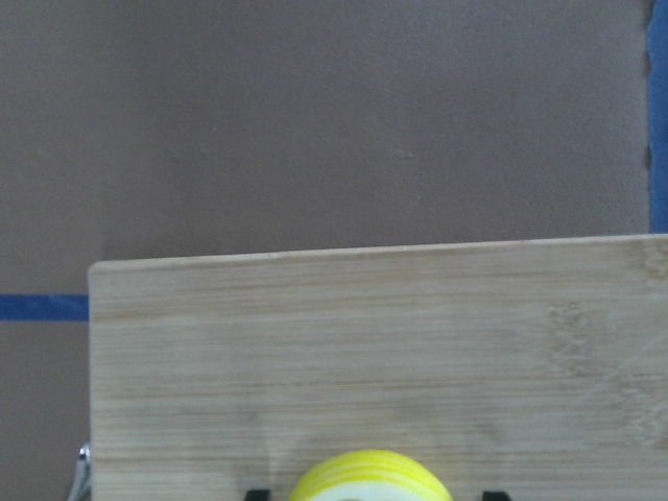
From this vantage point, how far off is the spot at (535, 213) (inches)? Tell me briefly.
The distance from the camera to the spot at (535, 213) is 6.7 inches.
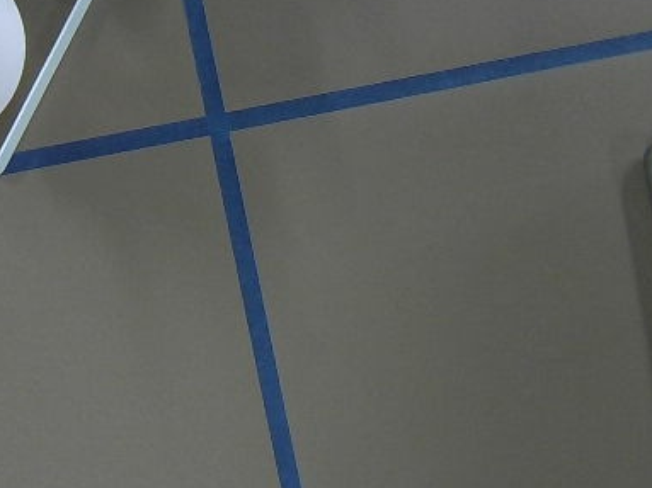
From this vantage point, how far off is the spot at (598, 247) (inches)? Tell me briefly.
The distance from the camera to the spot at (598, 247) is 16.2 inches.
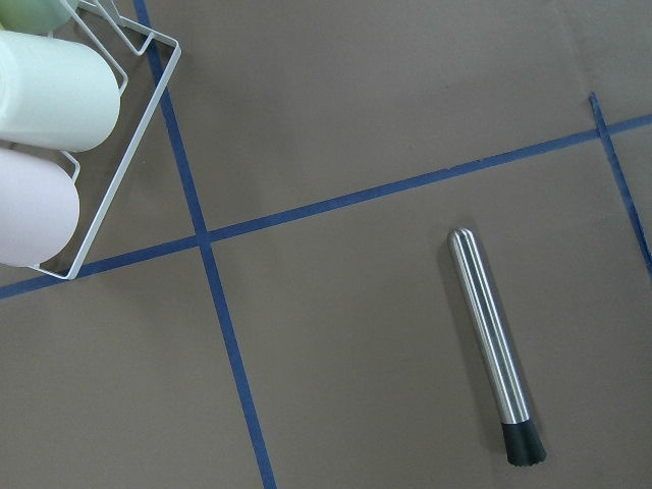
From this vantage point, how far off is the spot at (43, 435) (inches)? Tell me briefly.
The distance from the camera to the spot at (43, 435) is 15.0 inches.
